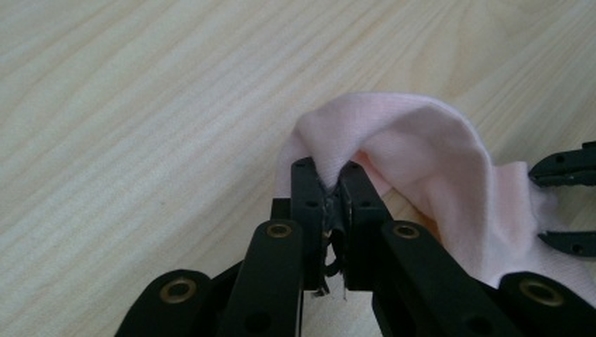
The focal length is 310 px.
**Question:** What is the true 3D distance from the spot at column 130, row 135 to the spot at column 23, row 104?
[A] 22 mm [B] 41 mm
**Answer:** [B] 41 mm

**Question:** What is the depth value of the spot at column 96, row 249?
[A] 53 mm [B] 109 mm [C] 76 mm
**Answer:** [B] 109 mm

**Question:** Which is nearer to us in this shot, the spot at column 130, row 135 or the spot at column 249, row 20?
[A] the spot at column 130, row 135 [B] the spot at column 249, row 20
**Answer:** [A] the spot at column 130, row 135

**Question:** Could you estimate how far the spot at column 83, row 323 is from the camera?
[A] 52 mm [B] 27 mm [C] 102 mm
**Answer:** [C] 102 mm

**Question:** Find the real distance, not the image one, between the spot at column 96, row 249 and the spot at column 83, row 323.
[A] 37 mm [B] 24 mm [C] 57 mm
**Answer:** [B] 24 mm

